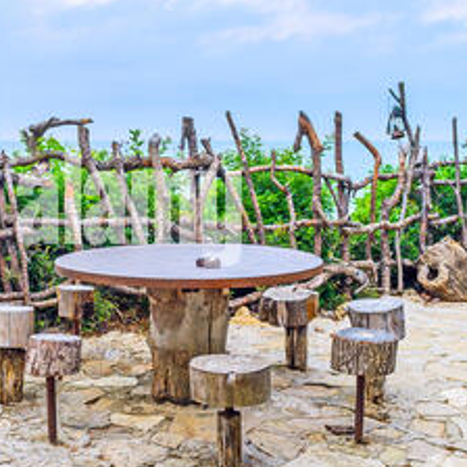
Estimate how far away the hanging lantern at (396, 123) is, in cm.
684.0
